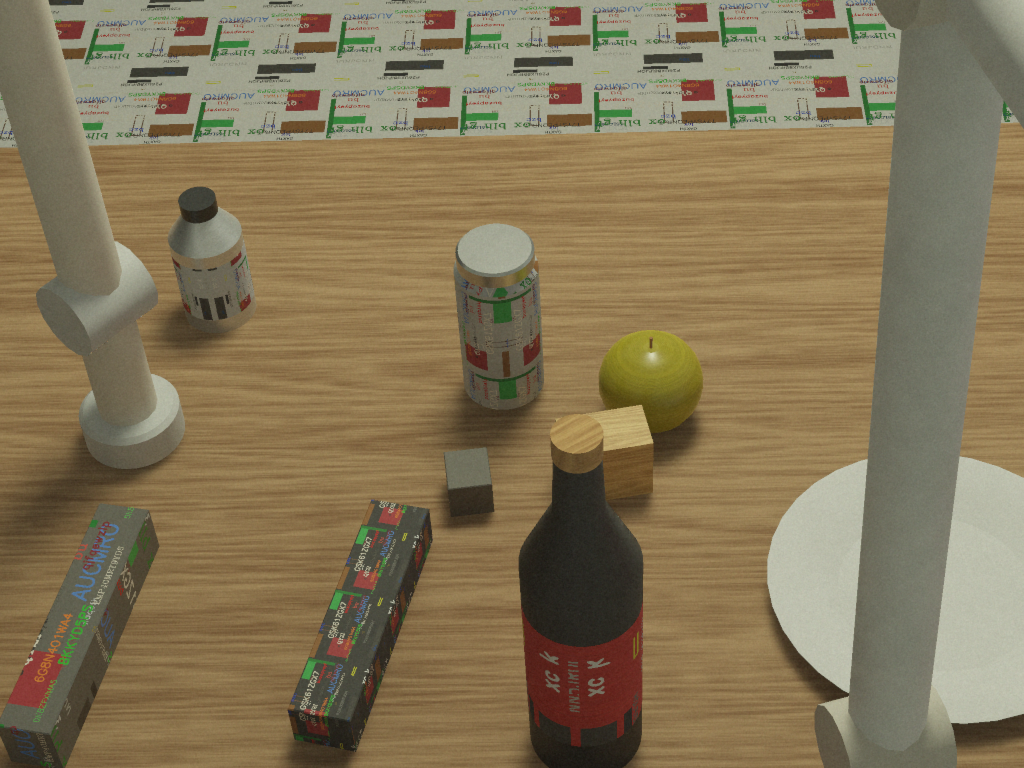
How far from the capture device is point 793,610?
130.5cm

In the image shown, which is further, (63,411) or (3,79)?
(63,411)

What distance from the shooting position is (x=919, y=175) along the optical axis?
78.3 centimetres

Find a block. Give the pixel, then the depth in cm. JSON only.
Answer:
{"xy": [469, 482], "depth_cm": 137.8}

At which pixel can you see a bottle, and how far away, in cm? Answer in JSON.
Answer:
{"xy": [211, 264], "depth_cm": 149.3}

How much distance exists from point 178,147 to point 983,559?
2.717 feet

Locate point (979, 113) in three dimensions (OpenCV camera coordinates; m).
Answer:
(0.191, -0.111, 0.760)

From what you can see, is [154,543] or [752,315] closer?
[154,543]

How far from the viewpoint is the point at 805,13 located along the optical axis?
313.3cm

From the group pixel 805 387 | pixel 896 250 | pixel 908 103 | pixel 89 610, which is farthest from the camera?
pixel 805 387

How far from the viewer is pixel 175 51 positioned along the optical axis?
314.1 centimetres

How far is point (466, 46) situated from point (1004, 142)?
1.57m

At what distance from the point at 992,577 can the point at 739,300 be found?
337 mm

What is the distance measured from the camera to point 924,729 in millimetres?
1038

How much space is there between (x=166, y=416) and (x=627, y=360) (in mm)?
359

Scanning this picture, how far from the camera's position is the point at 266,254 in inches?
63.48

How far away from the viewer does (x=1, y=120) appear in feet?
9.94

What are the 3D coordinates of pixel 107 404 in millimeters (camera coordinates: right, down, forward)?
(-308, 16, 1415)

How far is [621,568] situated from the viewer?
3.614 ft
